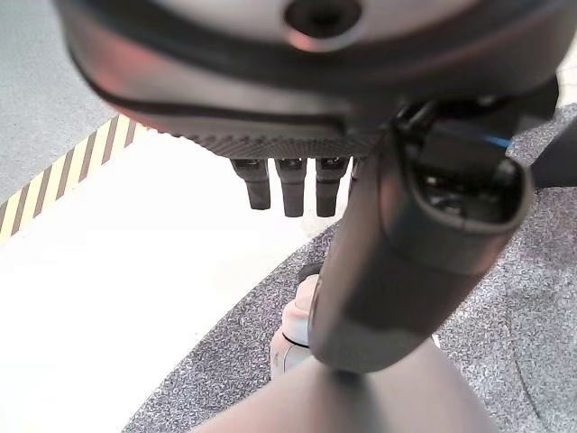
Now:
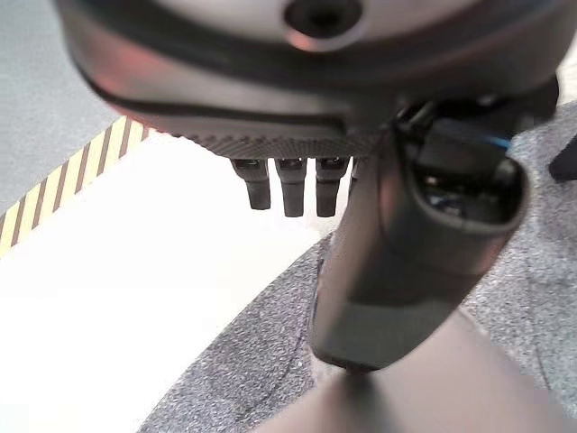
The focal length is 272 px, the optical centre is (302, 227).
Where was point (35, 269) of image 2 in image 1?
[13, 275]
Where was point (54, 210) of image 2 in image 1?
[35, 215]
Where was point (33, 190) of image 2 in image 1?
[15, 196]
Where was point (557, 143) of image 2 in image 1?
[533, 151]
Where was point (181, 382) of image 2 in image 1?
[160, 392]
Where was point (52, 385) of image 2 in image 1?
[28, 394]
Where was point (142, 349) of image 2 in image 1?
[120, 357]
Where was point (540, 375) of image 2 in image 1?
[518, 380]
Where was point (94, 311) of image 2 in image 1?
[72, 318]
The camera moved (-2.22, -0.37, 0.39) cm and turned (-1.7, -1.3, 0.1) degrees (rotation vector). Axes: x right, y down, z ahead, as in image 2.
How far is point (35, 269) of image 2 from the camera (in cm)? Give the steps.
Match in image 1: (13, 275)
Lens distortion: small
Corrected for the turn = (13, 275) rotated by (1.7, 1.3, -0.1) degrees = (27, 266)
Parallax in x = 27 - 35 = -8 px, too small to triangulate
Estimated depth: about 54.1 cm
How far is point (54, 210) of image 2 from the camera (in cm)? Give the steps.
Match in image 1: (35, 215)
Lens distortion: small
Corrected for the turn = (35, 215) rotated by (1.7, 1.3, -0.1) degrees = (46, 208)
Parallax in x = 46 - 54 = -8 px, too small to triangulate
Estimated depth: about 57.3 cm
